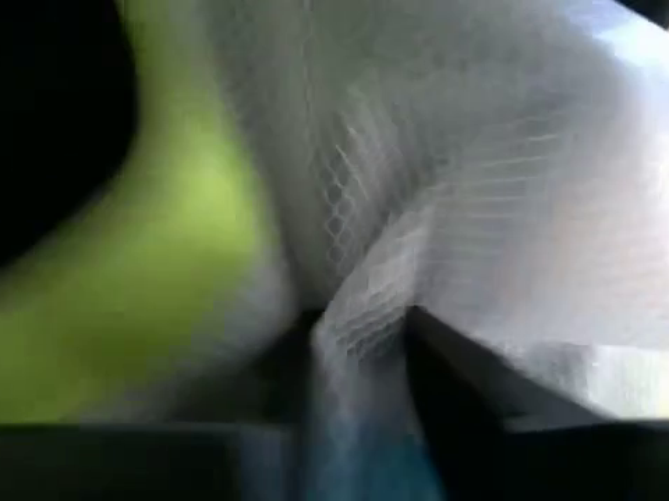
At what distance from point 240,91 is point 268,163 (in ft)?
0.06

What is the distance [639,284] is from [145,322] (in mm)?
132

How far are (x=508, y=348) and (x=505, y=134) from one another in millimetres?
57

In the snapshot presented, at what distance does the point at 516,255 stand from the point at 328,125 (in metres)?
0.06

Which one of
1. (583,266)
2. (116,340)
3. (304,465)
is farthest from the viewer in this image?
(583,266)

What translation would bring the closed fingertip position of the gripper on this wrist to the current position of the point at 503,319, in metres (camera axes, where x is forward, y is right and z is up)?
(0.010, 0.036, 0.001)

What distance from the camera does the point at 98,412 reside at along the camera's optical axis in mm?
96

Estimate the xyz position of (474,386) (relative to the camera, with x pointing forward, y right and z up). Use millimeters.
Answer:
(67, 21, -20)

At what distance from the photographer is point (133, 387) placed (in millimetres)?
97

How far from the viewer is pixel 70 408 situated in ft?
0.31

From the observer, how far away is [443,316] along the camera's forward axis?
113mm

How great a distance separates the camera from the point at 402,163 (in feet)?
0.38

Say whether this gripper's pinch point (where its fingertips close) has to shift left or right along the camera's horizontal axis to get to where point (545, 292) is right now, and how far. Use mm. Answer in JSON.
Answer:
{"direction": "right", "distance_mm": 48}

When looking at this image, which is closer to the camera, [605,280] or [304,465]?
[304,465]

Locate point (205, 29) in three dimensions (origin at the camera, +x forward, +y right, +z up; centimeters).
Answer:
(10.8, -3.1, 5.4)

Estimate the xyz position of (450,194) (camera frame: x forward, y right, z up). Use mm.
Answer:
(114, 29, 14)

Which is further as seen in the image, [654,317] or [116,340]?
[654,317]

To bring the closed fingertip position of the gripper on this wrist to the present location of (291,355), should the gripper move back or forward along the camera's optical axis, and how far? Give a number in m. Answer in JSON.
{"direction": "back", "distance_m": 0.033}

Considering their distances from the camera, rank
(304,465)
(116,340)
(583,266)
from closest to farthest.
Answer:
(304,465), (116,340), (583,266)

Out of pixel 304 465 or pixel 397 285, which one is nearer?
pixel 304 465

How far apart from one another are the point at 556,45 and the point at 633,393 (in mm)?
103

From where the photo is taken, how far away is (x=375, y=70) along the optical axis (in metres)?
0.12

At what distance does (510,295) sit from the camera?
119 millimetres

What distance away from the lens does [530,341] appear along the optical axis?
12.4 centimetres

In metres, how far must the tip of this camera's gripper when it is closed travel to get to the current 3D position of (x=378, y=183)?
0.04

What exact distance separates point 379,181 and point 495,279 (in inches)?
1.55

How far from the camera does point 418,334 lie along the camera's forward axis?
9.0 cm
